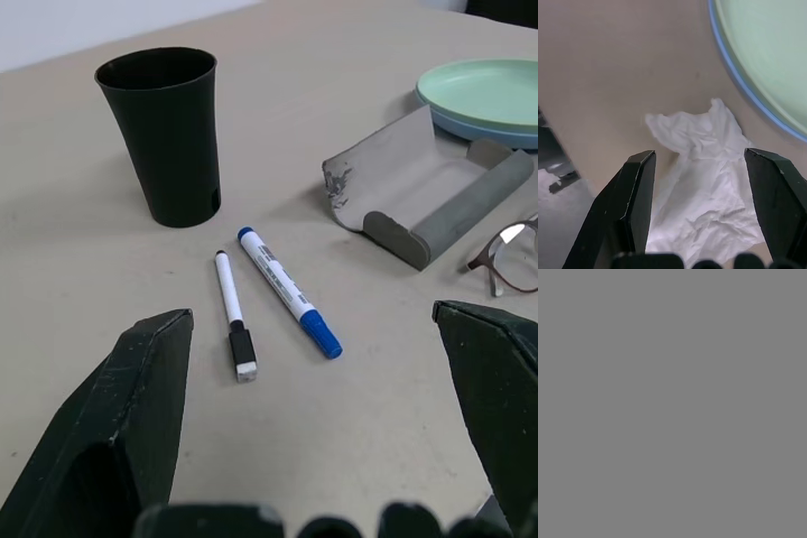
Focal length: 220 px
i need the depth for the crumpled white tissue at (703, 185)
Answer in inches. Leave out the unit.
5.2

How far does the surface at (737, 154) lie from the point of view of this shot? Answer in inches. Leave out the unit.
5.4

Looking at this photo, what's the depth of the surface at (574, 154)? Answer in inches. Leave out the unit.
5.1

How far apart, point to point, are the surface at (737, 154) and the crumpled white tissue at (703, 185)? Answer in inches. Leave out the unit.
1.2

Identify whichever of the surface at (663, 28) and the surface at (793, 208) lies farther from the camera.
surface at (663, 28)

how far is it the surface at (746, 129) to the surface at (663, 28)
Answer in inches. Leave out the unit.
3.5

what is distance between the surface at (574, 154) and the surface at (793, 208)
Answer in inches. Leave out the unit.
4.5

